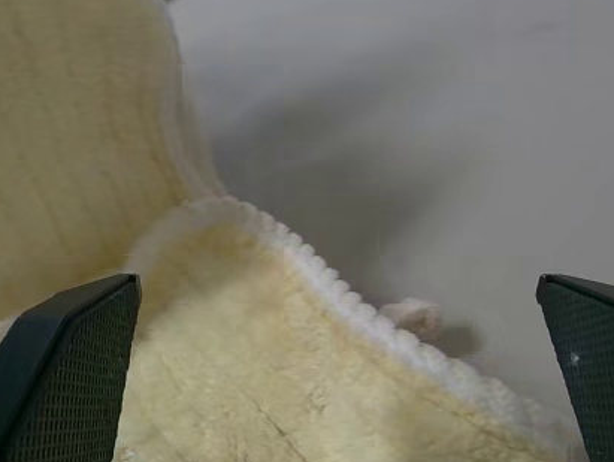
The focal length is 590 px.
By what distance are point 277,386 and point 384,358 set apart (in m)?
0.030

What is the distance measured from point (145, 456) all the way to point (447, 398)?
0.078m

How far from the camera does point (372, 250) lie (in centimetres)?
20.0

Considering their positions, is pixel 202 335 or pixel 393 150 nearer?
pixel 202 335

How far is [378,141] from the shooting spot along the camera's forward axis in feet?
0.801

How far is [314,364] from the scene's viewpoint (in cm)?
16.2

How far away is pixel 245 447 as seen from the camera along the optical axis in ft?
0.484

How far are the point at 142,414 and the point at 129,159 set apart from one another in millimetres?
92

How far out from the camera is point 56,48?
7.14 inches

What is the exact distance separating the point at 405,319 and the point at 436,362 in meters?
0.025

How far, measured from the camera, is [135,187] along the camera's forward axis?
21.4cm

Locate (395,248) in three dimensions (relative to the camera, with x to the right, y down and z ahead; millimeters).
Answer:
(29, 6, 199)

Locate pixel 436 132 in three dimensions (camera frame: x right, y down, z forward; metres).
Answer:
(0.052, -0.039, 0.238)

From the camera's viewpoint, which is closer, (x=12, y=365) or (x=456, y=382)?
(x=12, y=365)

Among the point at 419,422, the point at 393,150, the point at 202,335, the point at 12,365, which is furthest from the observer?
the point at 393,150

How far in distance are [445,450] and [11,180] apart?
15.4cm

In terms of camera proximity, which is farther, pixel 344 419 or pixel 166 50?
pixel 166 50

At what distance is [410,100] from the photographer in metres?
0.258

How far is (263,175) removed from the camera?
0.807ft

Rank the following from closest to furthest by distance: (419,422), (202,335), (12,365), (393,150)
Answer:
(12,365)
(419,422)
(202,335)
(393,150)

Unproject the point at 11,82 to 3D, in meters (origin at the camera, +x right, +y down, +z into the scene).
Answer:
(-0.091, -0.046, 0.177)

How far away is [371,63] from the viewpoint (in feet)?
0.945

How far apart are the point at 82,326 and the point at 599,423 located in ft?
0.241
